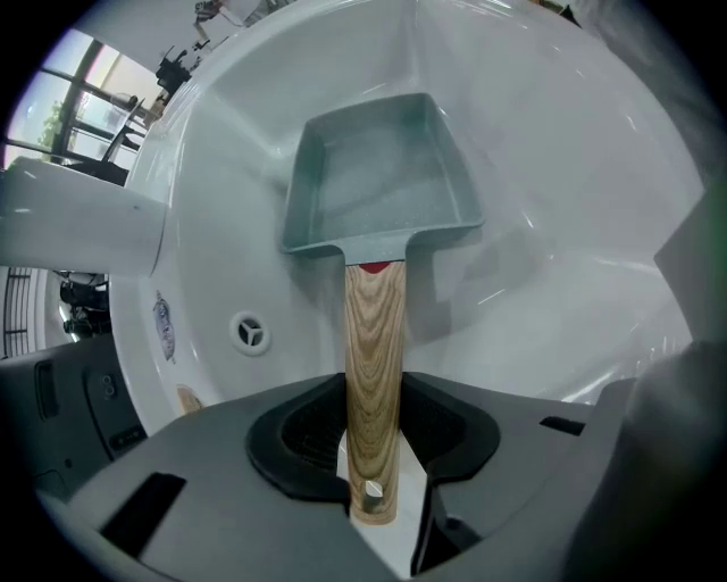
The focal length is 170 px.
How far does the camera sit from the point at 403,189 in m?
0.152

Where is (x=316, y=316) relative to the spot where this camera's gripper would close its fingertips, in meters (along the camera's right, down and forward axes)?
(-0.054, -0.030, 0.039)

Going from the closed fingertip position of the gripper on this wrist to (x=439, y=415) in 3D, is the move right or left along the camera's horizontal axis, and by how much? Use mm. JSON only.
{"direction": "right", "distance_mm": 20}

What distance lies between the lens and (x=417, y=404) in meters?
0.073

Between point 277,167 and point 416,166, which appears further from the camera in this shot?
point 277,167

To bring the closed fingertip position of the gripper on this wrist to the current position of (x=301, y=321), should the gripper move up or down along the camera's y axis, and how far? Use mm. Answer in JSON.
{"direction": "up", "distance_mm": 29}

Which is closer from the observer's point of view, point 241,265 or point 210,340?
point 210,340

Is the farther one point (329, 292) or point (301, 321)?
point (329, 292)

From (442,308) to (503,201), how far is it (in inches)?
4.65

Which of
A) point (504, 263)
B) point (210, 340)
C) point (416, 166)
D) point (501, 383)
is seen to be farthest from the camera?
point (416, 166)

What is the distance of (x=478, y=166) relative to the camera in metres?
0.135

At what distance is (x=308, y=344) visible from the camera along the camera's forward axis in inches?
4.95

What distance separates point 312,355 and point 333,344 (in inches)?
1.11

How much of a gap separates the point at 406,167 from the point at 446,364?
18.7 centimetres

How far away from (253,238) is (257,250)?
0.042 ft

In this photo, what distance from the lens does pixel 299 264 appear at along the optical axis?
0.159 meters

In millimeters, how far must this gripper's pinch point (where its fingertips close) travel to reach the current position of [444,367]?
48

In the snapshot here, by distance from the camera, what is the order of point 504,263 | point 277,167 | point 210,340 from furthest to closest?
point 277,167 → point 504,263 → point 210,340

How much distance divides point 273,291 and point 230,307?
0.121ft

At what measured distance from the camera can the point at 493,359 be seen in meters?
0.100

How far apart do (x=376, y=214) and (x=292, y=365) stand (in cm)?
14.2

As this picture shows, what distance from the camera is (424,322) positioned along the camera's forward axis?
127 millimetres

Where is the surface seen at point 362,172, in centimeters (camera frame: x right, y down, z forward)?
(-0.6, -12.9, 16.6)

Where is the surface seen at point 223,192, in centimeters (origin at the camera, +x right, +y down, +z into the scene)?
(-12.2, -8.3, 10.8)

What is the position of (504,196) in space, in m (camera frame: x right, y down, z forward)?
(0.128, -0.089, 0.125)

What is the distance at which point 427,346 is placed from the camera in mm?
123

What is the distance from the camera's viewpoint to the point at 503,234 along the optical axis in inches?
4.73
